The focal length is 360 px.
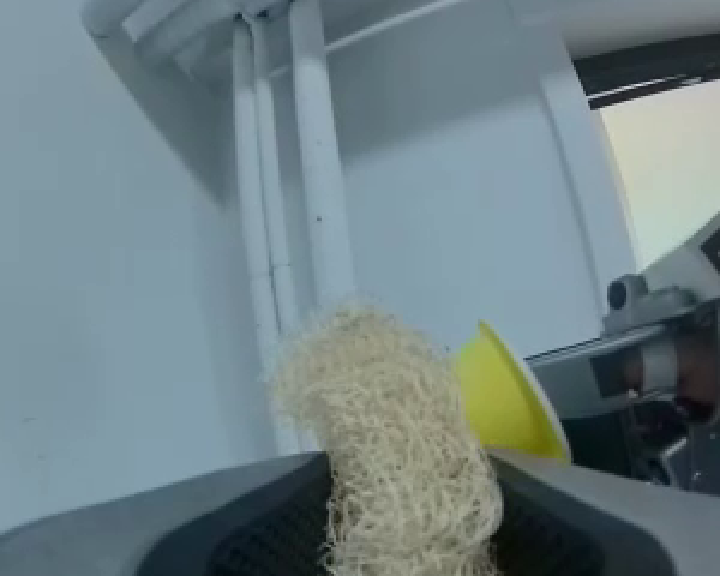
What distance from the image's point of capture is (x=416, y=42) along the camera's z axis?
3.120 ft

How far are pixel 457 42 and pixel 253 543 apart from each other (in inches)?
46.18

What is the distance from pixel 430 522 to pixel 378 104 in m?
1.10

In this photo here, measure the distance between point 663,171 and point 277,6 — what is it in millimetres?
1266

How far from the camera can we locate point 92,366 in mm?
731

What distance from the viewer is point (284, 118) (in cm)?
90.7

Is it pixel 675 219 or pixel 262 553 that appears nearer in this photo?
pixel 262 553

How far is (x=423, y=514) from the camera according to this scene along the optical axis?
90 millimetres

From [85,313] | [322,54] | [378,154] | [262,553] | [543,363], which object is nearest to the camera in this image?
[262,553]

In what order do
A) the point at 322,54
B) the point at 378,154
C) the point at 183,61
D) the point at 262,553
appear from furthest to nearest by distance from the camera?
1. the point at 183,61
2. the point at 378,154
3. the point at 322,54
4. the point at 262,553

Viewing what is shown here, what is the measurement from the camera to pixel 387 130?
0.99 metres

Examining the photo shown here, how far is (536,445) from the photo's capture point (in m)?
0.12

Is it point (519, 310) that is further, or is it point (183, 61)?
point (183, 61)

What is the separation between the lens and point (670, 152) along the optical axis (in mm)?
848

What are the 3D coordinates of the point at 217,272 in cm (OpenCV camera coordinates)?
(-46.7, -4.9, 115.5)

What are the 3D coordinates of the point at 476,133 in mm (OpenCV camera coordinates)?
(306, -416, 885)

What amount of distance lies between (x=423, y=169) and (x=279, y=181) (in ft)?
1.26

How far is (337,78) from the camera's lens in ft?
3.46

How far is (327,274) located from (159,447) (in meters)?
0.62

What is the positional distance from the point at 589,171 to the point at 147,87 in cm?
130.3

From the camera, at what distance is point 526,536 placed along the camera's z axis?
7.7 centimetres

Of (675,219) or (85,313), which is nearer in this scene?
(85,313)

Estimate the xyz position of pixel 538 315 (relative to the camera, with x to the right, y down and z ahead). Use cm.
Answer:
(43.7, 7.0, 82.0)
